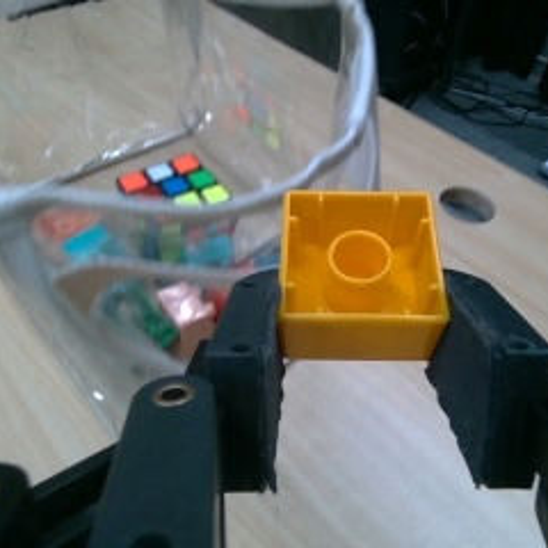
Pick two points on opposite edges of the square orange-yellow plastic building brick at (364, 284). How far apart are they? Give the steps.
Actual size ≈ 3.5 cm
Edges: (364, 192), (364, 359)
Size in pixels = 359 - 192 = 167 px
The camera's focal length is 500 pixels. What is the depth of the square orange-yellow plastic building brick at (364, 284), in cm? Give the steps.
Distance from the camera = focal length · actual size / size in pixels = 500 · 3.5 / 167 = 10.5 cm
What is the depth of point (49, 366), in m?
0.289
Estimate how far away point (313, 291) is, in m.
0.110
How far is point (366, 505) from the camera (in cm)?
25.7
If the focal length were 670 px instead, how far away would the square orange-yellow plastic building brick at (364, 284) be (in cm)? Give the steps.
Distance from the camera = focal length · actual size / size in pixels = 670 · 3.5 / 167 = 14.0 cm
